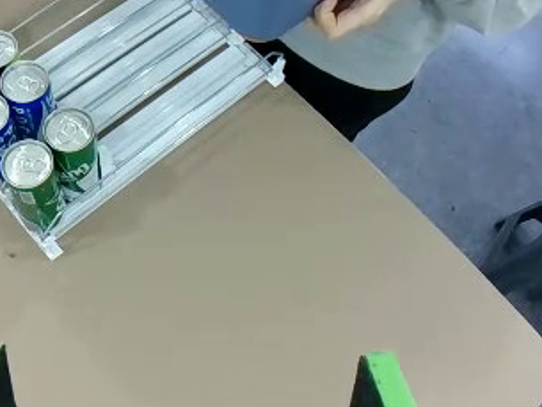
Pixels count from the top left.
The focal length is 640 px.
1. Depth difference? the spot at pixel x=537, y=82 vs. the spot at pixel x=333, y=182. Give it in cm. Just the number.
132.2
2. Camera distance of the spot at pixel x=523, y=354? Give it in cm. Just the number.
75.4
3. The spot at pixel x=59, y=223 is how far from the camera? Give it in cm. Just the number.
69.0
4. When you look at this picture and think about how far things are from the camera, which would you say is nearer, the spot at pixel x=173, y=306 or the spot at pixel x=413, y=100?
spot at pixel x=173, y=306
